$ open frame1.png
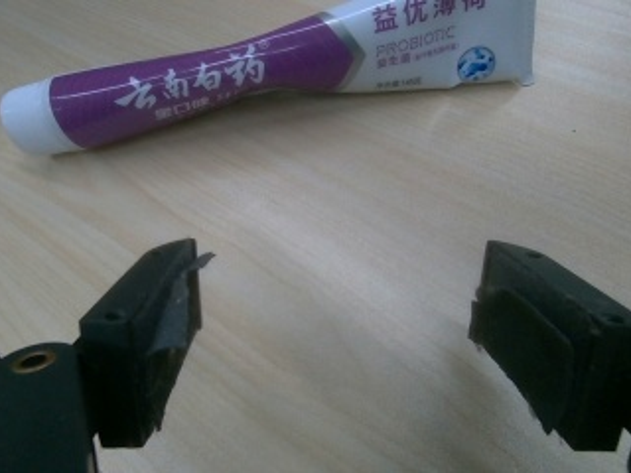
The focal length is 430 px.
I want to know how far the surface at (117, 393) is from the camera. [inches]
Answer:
2.5 inches
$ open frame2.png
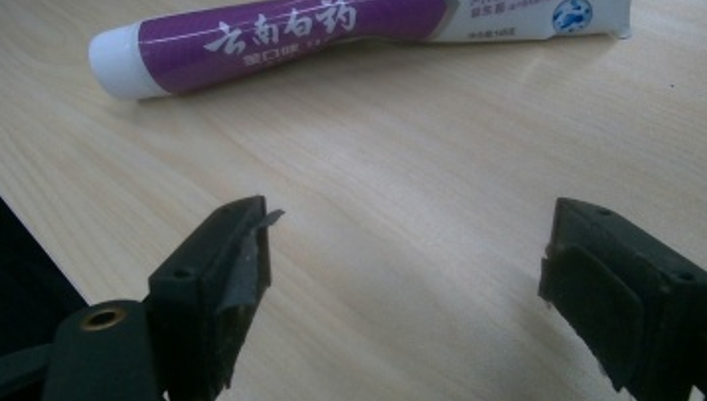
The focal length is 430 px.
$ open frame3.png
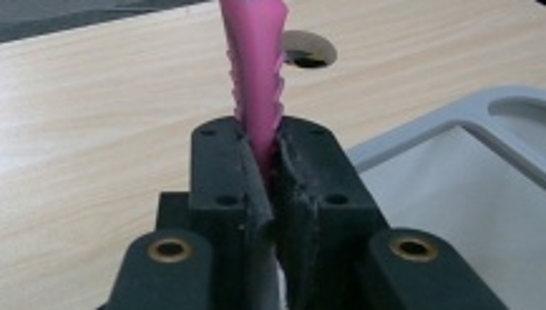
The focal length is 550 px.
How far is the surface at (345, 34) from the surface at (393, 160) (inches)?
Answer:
10.8 inches
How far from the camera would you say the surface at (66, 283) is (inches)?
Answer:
9.2 inches
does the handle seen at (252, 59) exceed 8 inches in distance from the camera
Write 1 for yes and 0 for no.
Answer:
0
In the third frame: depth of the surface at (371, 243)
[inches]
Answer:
2.9 inches
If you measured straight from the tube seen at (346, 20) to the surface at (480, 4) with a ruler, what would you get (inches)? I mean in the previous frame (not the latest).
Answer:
1.8 inches
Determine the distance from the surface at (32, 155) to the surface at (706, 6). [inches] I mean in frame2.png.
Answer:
10.6 inches
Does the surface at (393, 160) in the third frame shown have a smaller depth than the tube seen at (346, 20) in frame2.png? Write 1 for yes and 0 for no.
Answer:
0
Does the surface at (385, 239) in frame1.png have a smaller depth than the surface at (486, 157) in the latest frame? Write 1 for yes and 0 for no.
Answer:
1
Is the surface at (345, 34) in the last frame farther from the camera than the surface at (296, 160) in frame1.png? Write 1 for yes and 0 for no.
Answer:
1
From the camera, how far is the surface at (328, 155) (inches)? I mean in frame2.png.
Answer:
6.1 inches
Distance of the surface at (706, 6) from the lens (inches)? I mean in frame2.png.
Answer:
5.9 inches
